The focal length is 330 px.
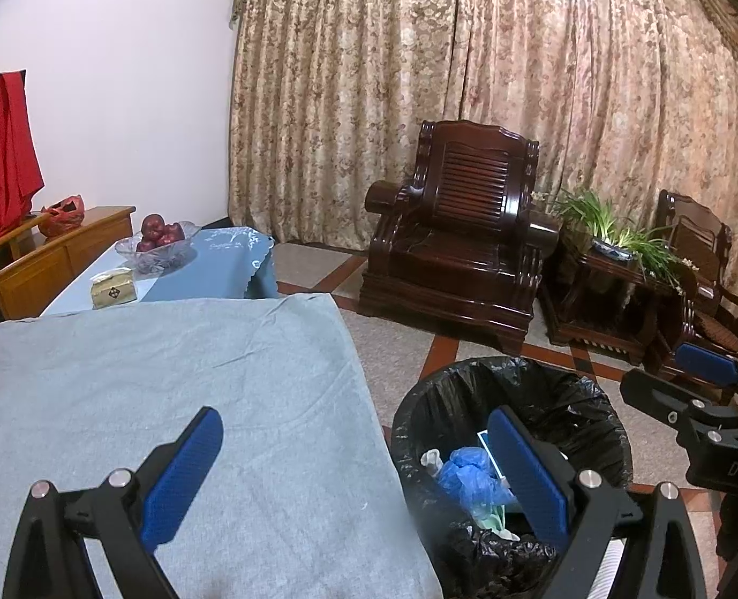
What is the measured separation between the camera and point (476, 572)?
21.7cm

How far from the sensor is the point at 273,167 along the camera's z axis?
235.0 centimetres

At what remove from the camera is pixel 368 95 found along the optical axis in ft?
6.345

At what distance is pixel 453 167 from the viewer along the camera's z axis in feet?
5.865

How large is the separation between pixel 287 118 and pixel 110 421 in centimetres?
233.8

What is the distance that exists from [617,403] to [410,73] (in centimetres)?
217.7

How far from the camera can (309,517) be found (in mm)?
283

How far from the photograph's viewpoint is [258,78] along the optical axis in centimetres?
203.6

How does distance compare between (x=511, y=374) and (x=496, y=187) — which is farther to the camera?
(x=496, y=187)

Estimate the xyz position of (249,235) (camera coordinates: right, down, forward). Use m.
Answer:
(-0.432, -0.240, 1.137)

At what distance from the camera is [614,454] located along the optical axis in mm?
320

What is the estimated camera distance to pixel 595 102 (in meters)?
1.385

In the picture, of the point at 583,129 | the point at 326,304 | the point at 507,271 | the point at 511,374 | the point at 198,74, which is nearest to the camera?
the point at 511,374

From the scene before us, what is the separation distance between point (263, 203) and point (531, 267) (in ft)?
6.685

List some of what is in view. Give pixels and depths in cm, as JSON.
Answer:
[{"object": "grey-blue cloth", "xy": [182, 399], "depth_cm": 40.8}, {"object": "blue bag", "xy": [466, 479], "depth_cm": 36.8}, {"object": "black trash bin", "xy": [561, 409], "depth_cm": 43.6}, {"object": "dark wooden chair", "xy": [461, 254], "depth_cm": 148.2}, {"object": "curtain", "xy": [461, 67], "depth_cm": 158.1}]

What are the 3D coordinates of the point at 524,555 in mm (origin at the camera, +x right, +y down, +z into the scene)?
(148, 231, 209)

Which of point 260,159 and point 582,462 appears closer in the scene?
point 582,462

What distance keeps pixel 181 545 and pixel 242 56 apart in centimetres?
297.0
